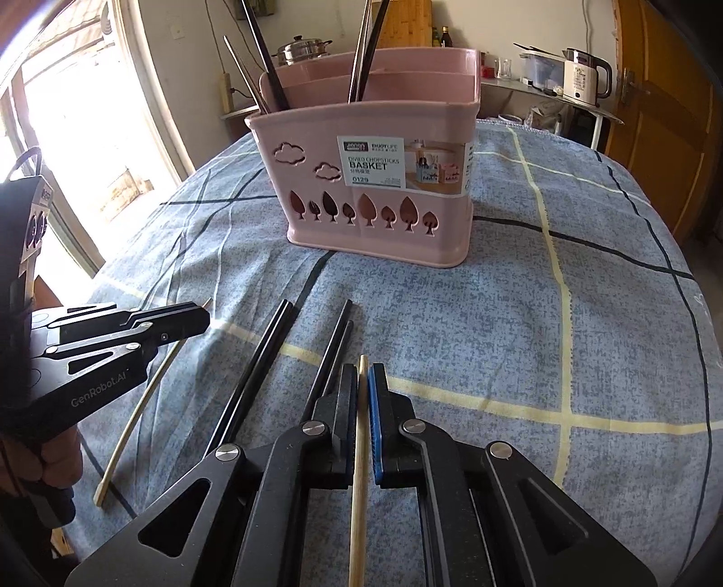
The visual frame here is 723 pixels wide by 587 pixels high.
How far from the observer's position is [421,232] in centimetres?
17.4

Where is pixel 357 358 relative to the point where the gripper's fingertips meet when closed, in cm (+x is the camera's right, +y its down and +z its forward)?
(-0.2, -0.6, 2.1)

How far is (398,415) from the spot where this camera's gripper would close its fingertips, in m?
0.045

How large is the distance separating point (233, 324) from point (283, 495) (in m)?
0.147

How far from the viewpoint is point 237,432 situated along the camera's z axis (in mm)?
131

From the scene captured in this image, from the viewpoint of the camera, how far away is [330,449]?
7.2cm

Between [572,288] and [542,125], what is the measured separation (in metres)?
1.367

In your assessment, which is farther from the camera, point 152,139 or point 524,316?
point 152,139

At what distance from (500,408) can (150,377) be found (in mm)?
227

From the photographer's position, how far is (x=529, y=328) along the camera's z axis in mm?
141

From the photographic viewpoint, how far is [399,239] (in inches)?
7.32

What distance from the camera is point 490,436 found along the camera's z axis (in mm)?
111

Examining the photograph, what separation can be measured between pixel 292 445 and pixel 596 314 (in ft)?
0.627

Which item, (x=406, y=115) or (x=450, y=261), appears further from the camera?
(x=450, y=261)

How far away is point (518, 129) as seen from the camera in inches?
13.39

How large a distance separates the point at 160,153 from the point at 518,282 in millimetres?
1551

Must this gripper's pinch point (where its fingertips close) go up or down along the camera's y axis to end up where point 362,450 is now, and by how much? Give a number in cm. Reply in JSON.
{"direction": "down", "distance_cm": 2.5}

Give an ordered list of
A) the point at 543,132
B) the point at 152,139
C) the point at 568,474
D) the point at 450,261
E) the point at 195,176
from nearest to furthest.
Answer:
the point at 568,474
the point at 450,261
the point at 543,132
the point at 195,176
the point at 152,139

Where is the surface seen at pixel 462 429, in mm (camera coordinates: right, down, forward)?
(49, 60, 117)

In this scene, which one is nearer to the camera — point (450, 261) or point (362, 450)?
point (362, 450)

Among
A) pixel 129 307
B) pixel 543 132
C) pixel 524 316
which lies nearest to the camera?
pixel 524 316

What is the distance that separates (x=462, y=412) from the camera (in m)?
0.121

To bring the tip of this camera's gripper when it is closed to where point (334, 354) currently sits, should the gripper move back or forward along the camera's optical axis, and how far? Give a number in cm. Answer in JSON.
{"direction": "forward", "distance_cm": 2.3}

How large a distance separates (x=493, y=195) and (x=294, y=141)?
7.31 inches

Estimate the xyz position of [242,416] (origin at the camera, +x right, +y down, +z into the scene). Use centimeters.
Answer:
(-6.5, 6.3, 13.6)

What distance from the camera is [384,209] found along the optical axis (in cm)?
17.1

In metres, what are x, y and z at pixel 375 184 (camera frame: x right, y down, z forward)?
(0.009, -0.072, 0.157)
